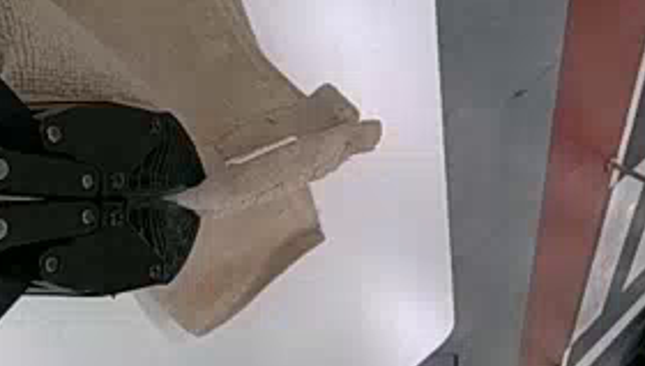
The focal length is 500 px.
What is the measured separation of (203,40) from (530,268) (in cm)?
321.2

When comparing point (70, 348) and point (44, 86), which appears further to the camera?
point (70, 348)

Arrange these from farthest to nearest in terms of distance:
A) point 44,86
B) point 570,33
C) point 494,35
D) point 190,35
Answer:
point 570,33 → point 494,35 → point 190,35 → point 44,86

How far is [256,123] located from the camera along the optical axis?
1.334ft

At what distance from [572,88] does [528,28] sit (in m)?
0.62

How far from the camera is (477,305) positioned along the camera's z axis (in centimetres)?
290.6

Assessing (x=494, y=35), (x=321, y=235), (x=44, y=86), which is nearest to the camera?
(x=44, y=86)

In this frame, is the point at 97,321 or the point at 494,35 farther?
the point at 494,35

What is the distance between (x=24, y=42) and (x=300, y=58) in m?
0.20

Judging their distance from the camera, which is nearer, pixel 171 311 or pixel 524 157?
pixel 171 311

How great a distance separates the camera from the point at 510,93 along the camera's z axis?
6.768 ft

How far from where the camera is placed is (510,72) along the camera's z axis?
1998mm

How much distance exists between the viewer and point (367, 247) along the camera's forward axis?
59.9 centimetres

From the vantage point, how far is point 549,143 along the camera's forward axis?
2.48 m

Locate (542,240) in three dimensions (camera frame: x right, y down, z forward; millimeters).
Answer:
(1403, 367, 3045)

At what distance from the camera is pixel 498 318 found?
3228 mm

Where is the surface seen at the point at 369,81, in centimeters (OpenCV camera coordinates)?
(4.6, -9.7, 47.8)

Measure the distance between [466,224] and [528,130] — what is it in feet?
1.76

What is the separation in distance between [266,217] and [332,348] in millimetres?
274

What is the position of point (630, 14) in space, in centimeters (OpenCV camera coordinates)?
(153.2, -84.1, 235.6)

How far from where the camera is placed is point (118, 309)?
43.6 cm

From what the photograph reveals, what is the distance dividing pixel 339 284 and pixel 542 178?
7.692 feet

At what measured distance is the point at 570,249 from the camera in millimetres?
3437
